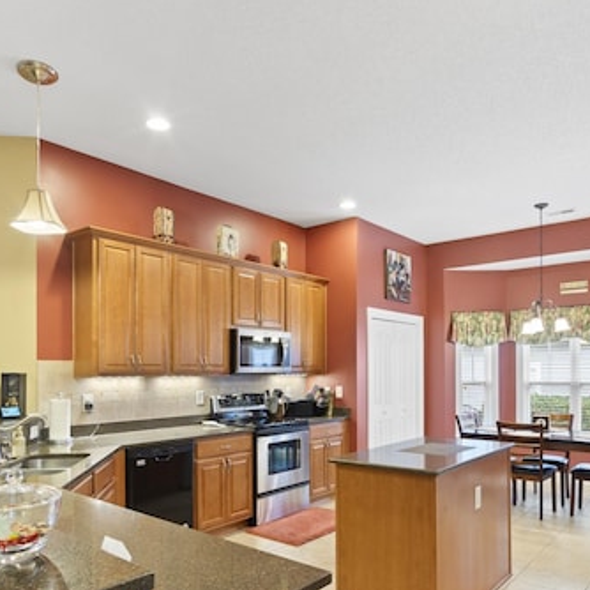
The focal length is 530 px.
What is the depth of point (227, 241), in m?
5.023
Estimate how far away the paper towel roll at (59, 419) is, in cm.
338.1
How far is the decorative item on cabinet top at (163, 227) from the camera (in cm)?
440.2
